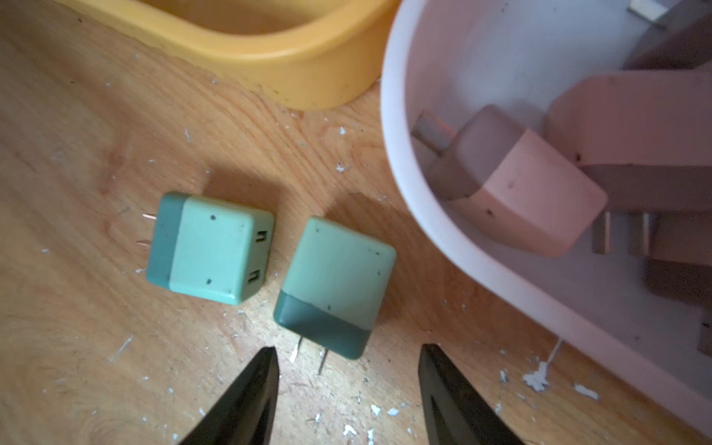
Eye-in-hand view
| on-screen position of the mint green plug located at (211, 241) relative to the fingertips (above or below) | Above |
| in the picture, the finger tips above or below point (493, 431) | Above |
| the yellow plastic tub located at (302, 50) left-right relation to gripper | Left |
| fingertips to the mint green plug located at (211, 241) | Left 6.0 centimeters, up 3.0 centimeters, forward 2.9 centimeters |
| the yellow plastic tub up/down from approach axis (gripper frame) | Up 9.5 centimeters |
